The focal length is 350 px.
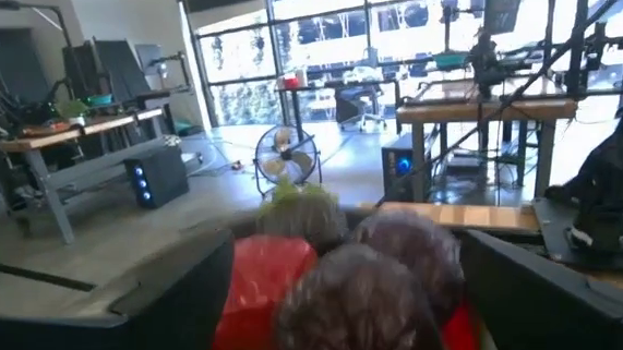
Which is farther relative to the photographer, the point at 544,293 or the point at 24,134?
the point at 24,134

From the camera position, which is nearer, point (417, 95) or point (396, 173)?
point (417, 95)

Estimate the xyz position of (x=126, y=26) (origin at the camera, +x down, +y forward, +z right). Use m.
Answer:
(-1.772, 4.302, -2.212)

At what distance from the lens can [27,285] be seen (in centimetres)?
234.4

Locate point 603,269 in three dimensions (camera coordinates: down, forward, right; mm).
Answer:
(123, 440, 381)

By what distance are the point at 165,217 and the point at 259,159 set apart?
0.959 m

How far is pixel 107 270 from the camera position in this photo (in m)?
2.371

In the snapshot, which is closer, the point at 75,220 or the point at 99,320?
the point at 99,320

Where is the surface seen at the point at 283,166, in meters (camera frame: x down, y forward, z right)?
(-0.080, 3.302, -0.260)

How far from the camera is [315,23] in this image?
4.278 meters

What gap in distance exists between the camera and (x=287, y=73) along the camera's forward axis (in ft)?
14.895

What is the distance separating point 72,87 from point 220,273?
158.77 inches

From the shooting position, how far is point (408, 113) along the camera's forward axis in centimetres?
174.4

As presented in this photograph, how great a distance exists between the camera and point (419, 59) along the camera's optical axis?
3909mm

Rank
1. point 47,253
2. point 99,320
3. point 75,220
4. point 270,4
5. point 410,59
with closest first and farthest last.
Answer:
point 99,320 < point 47,253 < point 75,220 < point 410,59 < point 270,4

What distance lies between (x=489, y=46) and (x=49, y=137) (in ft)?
9.953

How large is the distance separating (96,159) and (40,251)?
863 millimetres

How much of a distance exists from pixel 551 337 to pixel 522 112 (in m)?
1.701

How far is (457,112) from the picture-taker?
5.372 feet

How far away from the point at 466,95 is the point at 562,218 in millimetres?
1420

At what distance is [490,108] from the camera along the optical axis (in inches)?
61.90

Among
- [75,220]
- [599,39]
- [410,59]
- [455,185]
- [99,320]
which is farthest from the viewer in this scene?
[410,59]

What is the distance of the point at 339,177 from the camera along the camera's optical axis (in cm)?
323.4
